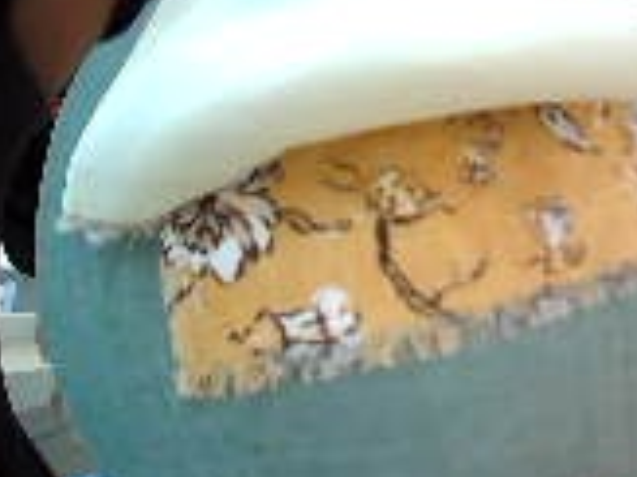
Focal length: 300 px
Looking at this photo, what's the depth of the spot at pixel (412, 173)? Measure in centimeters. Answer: 15.4 cm
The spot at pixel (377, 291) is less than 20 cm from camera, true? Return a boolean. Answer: true
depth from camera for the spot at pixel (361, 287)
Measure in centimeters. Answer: 15.0 cm
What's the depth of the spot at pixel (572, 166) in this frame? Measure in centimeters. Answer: 13.7 cm
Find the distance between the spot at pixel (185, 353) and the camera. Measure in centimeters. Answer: 15.2 cm
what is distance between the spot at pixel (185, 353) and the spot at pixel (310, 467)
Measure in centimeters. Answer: 8.9 cm
